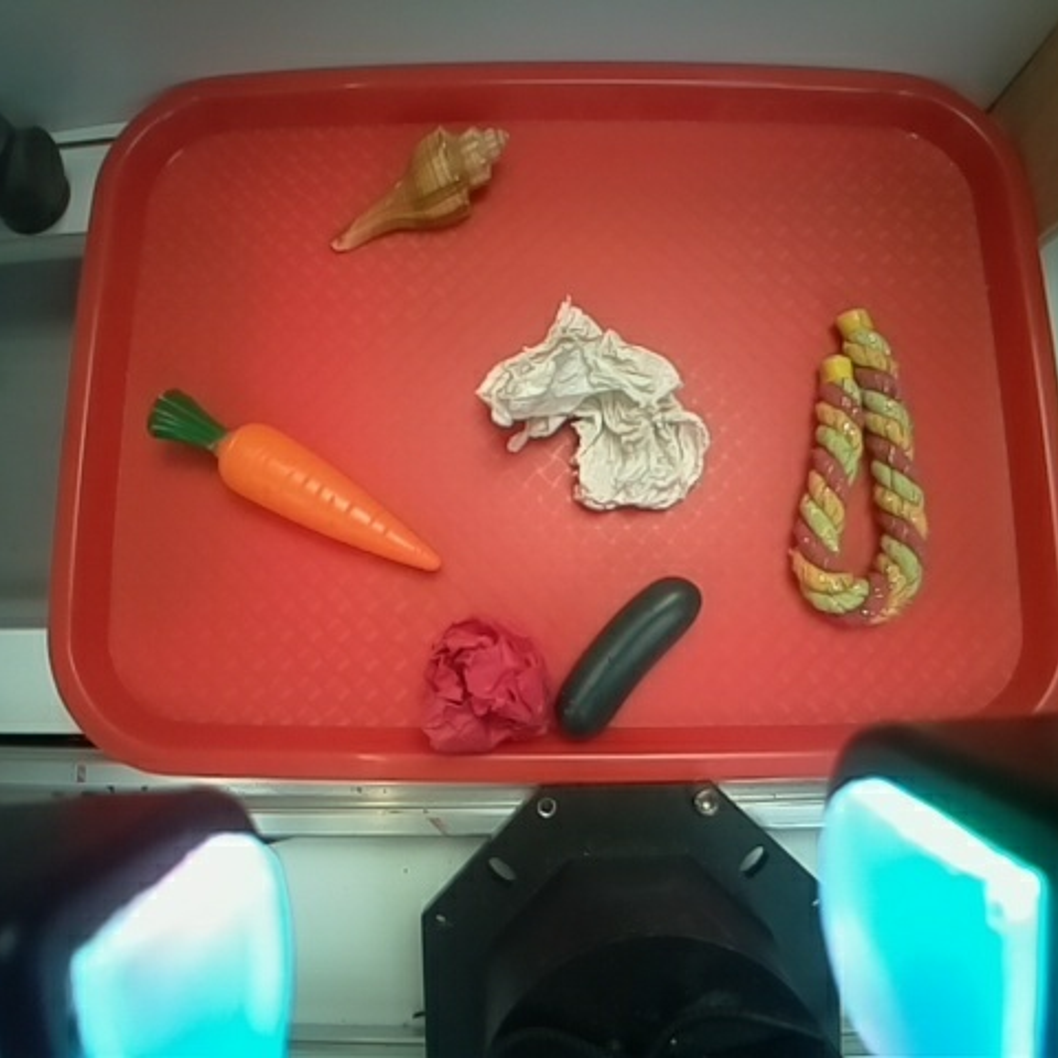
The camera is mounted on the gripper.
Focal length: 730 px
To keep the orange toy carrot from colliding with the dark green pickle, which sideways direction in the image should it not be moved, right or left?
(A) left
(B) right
B

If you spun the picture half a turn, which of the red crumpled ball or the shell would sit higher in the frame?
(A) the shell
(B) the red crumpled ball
B

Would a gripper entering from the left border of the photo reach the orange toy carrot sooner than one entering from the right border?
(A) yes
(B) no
A

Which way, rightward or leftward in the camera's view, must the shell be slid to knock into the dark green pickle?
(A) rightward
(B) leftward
A

